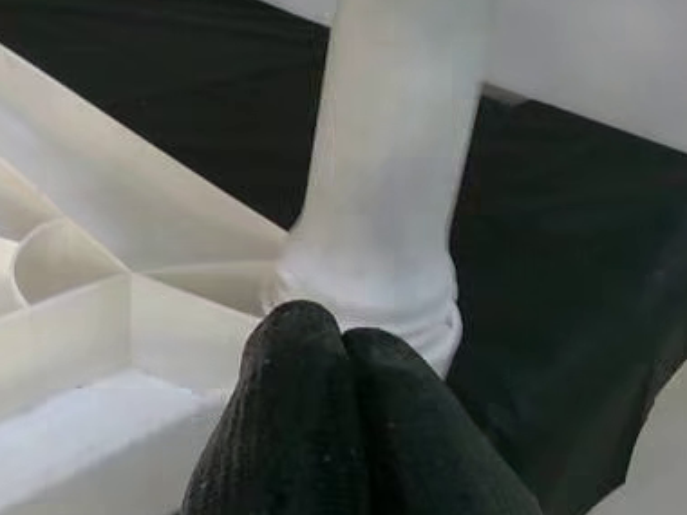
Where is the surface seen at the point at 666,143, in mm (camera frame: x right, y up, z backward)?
(201, 71, -473)

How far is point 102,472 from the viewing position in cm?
15.5

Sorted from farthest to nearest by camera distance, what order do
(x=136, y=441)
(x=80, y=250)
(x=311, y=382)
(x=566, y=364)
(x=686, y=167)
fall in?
1. (x=686, y=167)
2. (x=566, y=364)
3. (x=80, y=250)
4. (x=136, y=441)
5. (x=311, y=382)

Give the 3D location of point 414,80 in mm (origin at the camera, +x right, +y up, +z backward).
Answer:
(15, 38, -160)

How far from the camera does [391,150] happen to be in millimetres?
169

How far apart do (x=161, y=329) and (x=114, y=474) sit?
0.04 m

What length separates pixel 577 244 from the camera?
0.34 metres

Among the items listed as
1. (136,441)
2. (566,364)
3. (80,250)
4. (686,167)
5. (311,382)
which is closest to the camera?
(311,382)

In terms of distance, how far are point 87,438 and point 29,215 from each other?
88 mm

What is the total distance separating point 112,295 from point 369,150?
0.08 m

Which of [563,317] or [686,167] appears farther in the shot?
[686,167]

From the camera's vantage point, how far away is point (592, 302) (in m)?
0.31

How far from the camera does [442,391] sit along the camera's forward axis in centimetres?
8.1

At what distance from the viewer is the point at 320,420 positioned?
0.226 ft

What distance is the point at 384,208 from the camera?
0.18 metres

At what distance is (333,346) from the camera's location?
0.271ft

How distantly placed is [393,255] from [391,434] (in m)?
0.11

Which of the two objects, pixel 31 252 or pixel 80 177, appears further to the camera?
pixel 80 177

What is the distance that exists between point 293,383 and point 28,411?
0.14 metres

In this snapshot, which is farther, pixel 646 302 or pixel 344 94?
pixel 646 302

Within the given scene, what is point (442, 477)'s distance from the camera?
6.6 centimetres

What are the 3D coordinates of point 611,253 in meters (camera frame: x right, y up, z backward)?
(0.121, 0.002, -0.343)
